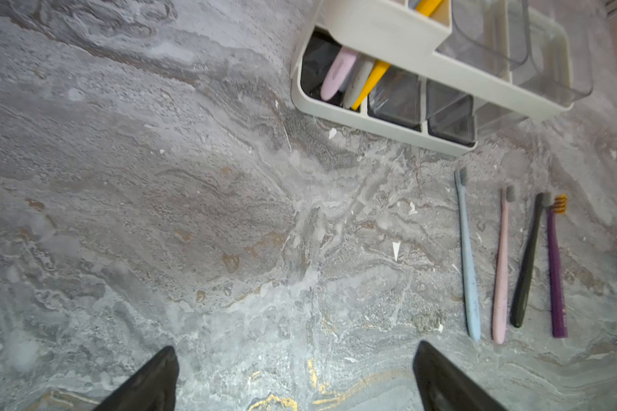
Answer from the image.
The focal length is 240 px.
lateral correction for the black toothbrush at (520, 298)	Right
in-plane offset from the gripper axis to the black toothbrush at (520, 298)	Right 27.5 centimeters, down 12.5 centimeters
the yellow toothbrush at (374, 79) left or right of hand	Right
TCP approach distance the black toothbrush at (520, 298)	15.6 centimeters
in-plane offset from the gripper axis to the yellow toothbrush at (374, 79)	Right 6.8 centimeters, up 9.5 centimeters
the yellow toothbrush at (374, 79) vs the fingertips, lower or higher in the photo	Higher
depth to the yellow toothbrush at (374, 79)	20.6 centimeters
